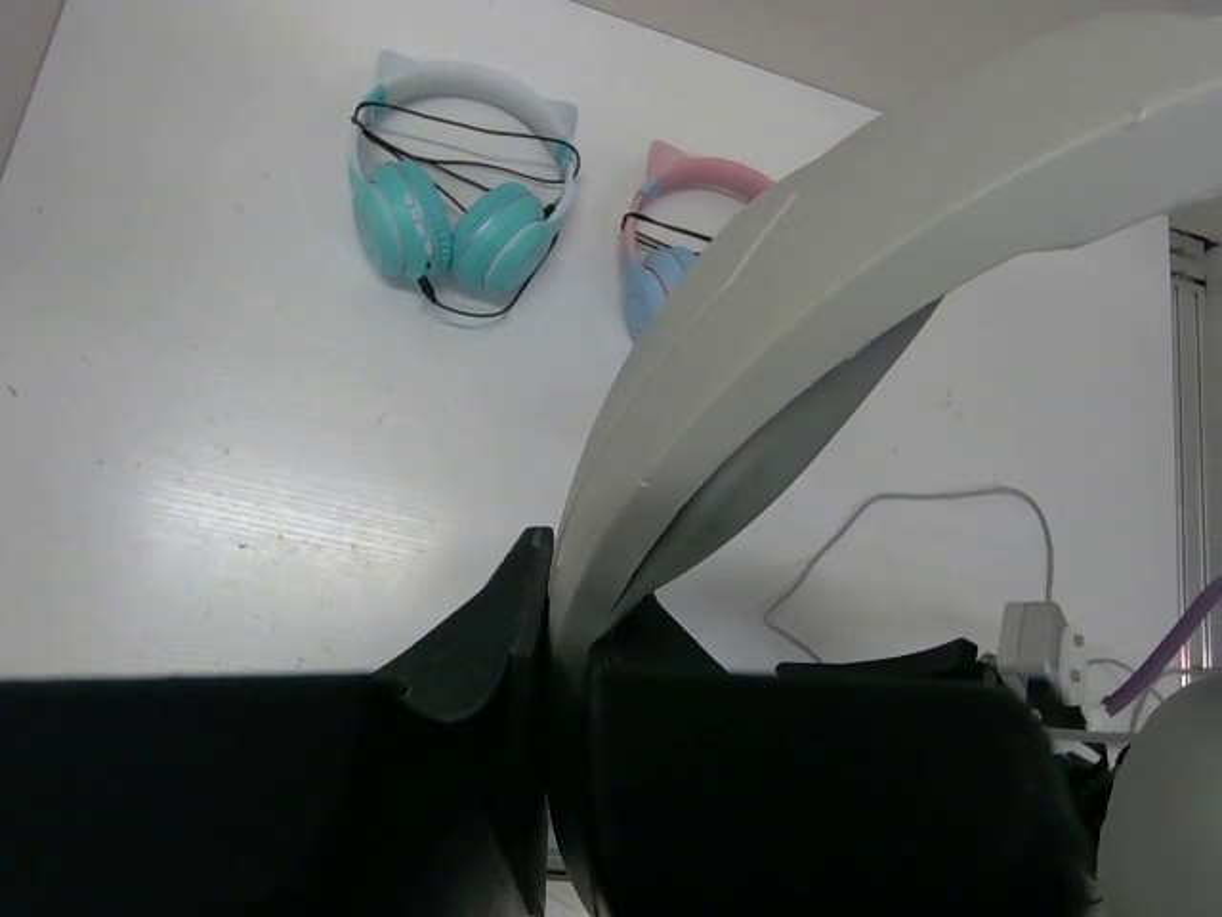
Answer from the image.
What does the headphones near <499, 243> measure across? -> 17.8 cm
What's the range from the camera to the headphones near <499, 243>? -> 55.3 cm
